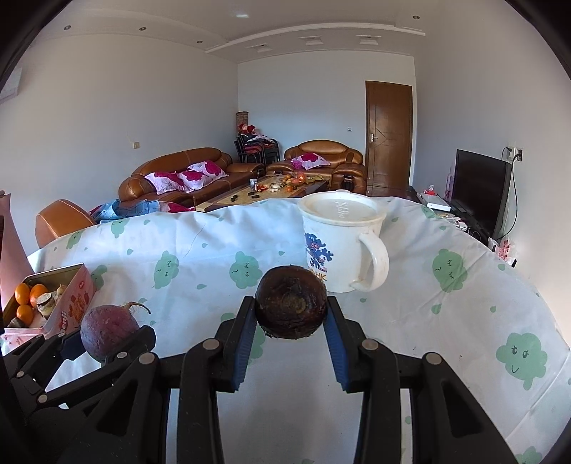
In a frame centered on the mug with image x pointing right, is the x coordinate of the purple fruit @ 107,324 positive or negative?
negative
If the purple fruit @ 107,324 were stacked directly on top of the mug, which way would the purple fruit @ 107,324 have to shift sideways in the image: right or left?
right
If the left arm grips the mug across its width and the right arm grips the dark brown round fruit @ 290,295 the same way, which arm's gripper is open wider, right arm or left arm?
left arm
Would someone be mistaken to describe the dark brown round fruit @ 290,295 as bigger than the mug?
yes
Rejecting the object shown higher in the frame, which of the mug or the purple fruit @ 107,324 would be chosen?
the purple fruit
